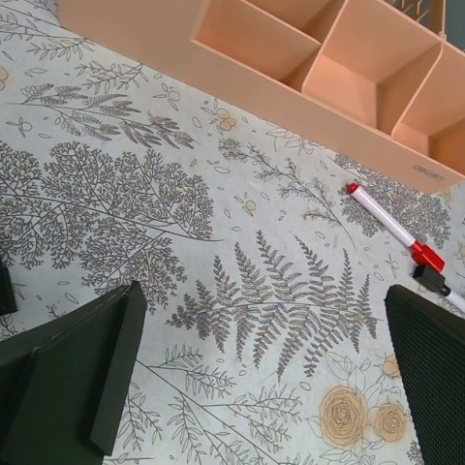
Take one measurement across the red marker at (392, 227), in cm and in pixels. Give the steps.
Physical size: about 10.5 cm
Edge pixels: (347, 188), (441, 270)
Apparent size = sqrt((441 - 347)^2 + (270 - 188)^2) = 125 px
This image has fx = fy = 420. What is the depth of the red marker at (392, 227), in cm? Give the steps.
Depth = focal length * physical size / apparent size = 420 * 10.5 / 125 = 35.3 cm
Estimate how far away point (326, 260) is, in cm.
31.3
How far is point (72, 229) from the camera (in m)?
0.243
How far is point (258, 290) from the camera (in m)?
0.283
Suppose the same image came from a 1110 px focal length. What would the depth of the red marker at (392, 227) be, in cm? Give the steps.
Depth = focal length * physical size / apparent size = 1110 * 10.5 / 125 = 93.2 cm
